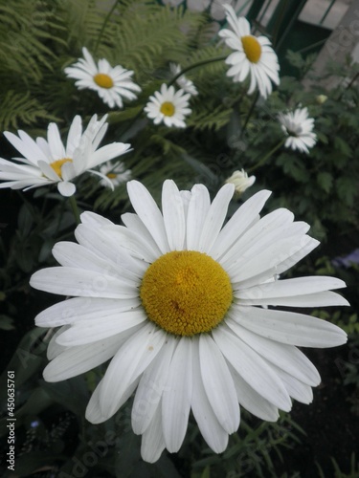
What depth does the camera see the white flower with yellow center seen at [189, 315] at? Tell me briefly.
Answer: 0.196 meters.
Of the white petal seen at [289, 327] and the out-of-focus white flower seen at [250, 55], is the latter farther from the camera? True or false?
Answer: true
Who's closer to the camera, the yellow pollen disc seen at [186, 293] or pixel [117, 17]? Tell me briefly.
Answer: Should be the yellow pollen disc seen at [186, 293].
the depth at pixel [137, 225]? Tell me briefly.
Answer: Approximately 0.221 meters.
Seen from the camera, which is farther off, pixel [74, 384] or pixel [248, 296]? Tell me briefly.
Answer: Pixel [74, 384] is the farther one.
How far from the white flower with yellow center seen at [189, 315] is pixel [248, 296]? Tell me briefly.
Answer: It's about 0.021 meters.
